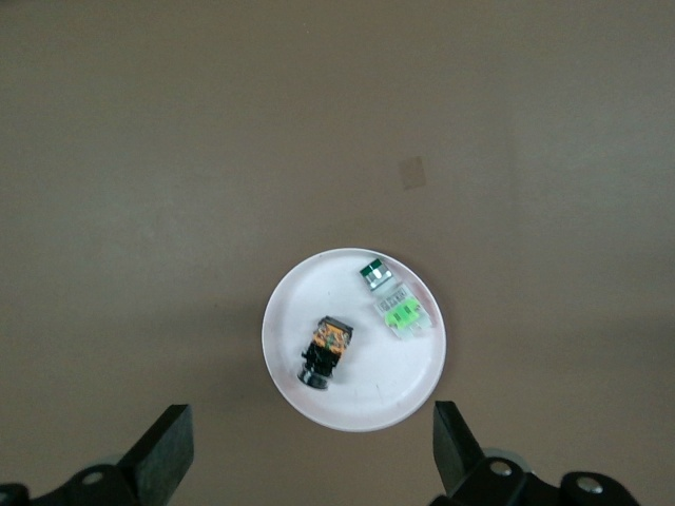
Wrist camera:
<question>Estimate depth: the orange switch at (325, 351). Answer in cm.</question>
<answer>about 39.9 cm</answer>
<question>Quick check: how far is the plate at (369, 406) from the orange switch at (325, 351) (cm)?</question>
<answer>about 8.0 cm</answer>
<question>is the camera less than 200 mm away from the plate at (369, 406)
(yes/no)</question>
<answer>no</answer>
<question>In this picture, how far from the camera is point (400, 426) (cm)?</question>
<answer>about 42.2 cm</answer>
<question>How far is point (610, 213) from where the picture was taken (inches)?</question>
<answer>about 14.9 in</answer>
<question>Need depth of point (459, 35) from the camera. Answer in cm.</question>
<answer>about 39.4 cm</answer>
